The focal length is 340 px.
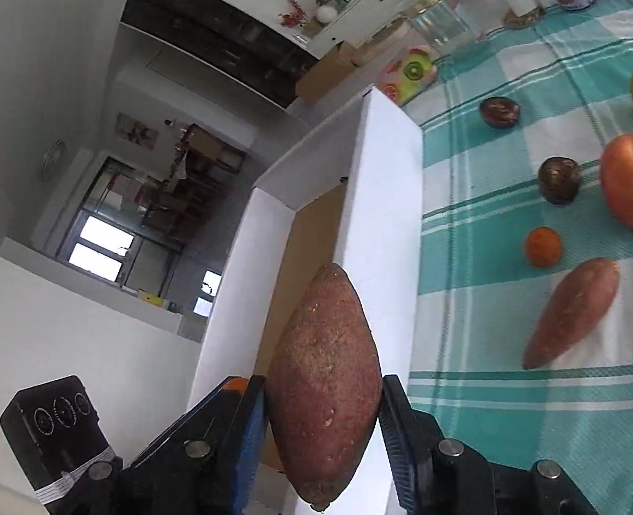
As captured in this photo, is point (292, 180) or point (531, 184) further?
point (292, 180)

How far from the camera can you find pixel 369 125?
13.82 inches

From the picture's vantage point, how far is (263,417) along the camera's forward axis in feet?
0.330

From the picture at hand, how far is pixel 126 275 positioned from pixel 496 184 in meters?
5.183

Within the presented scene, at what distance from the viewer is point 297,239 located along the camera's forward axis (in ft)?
1.878

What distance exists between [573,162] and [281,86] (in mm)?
3393

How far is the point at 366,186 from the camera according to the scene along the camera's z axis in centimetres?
31.4

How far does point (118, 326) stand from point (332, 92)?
240.3cm

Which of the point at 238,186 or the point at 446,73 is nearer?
the point at 446,73

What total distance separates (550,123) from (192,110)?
4.470 metres

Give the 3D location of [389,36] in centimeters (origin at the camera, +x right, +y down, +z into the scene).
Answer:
(51.9, -164.3, 204.5)

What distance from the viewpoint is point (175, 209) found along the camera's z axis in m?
4.367

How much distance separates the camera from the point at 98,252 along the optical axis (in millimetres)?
4391

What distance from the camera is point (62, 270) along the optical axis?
2.375 meters

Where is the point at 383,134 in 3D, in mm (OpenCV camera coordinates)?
(75, -143, 364)

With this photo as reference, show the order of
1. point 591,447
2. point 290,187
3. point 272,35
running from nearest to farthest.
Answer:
point 591,447 < point 290,187 < point 272,35

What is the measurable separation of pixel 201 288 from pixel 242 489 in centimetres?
331.3

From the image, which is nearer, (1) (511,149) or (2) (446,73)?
(1) (511,149)

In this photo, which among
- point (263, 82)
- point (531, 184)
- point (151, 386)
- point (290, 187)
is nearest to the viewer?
point (531, 184)

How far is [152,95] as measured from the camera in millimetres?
3609

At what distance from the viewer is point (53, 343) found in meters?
1.406

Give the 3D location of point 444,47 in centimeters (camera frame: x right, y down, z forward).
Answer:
(20.0, -34.4, 43.5)

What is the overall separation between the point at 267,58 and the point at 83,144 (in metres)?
3.444
